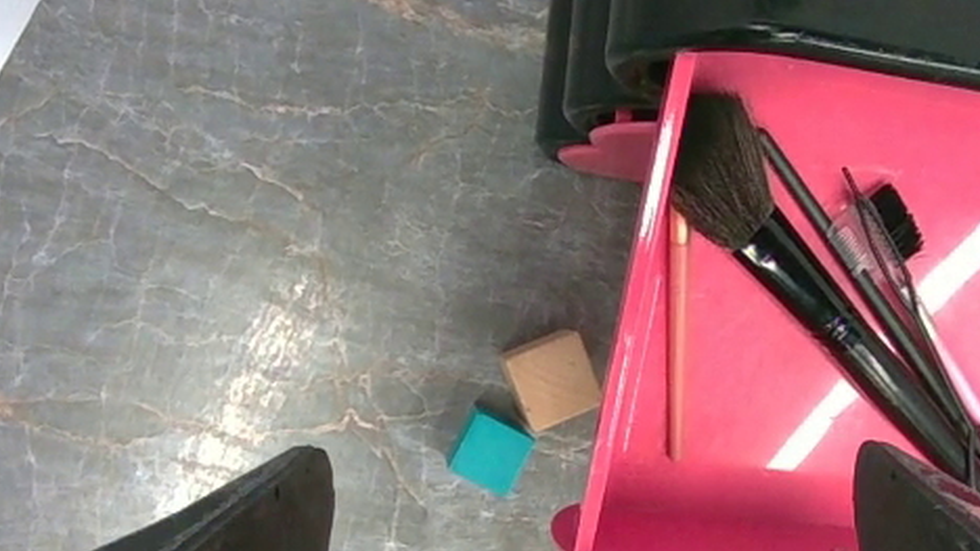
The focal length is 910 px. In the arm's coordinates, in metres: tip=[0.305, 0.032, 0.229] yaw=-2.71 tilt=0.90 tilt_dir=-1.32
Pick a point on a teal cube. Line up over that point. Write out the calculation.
Teal cube: pixel (491, 453)
Spot straight below the gripper: (478, 398)
Gap right in the image ≈ 0.003 m
Gap up in the image ≈ -0.020 m
Image right, in the arm's axes = (cos(yaw), sin(yaw)) = (cos(-2.71), sin(-2.71)) = (-0.908, -0.418)
Image up, in the arm's axes = (-sin(yaw), cos(yaw)) = (0.418, -0.908)
Move = gap right · image right + gap up · image up = 0.003 · (-0.908, -0.418) + (-0.020) · (0.418, -0.908) = (-0.011, 0.017) m
Goal = tip + move = (0.305, 0.032) + (-0.011, 0.017) = (0.294, 0.049) m
Distance to move = √((-0.011)² + 0.017²) = 0.02025 m
Lined up before moving (within 0.02 m)? 0.02025 ≥ 0.02, so no
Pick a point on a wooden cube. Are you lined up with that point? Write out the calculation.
Wooden cube: pixel (551, 380)
Spot straight below the gripper: (478, 398)
Gap right in the image ≈ 0.024 m
Gap up in the image ≈ 0.007 m
Image right, in the arm's axes = (cos(yaw), sin(yaw)) = (cos(-2.71), sin(-2.71)) = (-0.908, -0.418)
Image up, in the arm's axes = (-sin(yaw), cos(yaw)) = (0.418, -0.908)
Move = gap right · image right + gap up · image up = 0.024 · (-0.908, -0.418) + 0.007 · (0.418, -0.908) = (-0.019, -0.016) m
Goal = tip + move = (0.305, 0.032) + (-0.019, -0.016) = (0.286, 0.016) m
Distance to move = √((-0.019)² + (-0.016)²) = 0.025 m
Lined up (within 0.02 m)? 0.025 ≥ 0.02, so no
